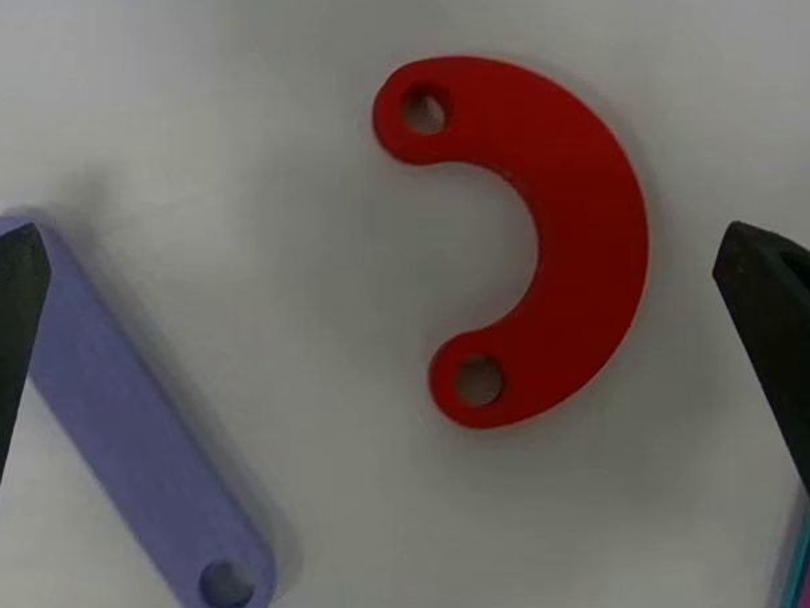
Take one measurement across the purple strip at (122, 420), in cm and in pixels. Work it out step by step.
Real size ≈ 1.9 cm
Edges: (78, 450), (164, 393)
Apparent size = √((164 − 78)² + (450 − 393)²) = 103 px
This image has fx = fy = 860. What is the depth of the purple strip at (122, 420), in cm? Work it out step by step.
Distance = focal length × real size ÷ apparent size = 860 × 1.9 ÷ 103 = 15.9 cm
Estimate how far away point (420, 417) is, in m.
0.16
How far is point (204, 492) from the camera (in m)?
0.15
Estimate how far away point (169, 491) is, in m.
0.15
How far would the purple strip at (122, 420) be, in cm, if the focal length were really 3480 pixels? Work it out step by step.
Distance = focal length × real size ÷ apparent size = 3480 × 1.9 ÷ 103 = 64.2 cm
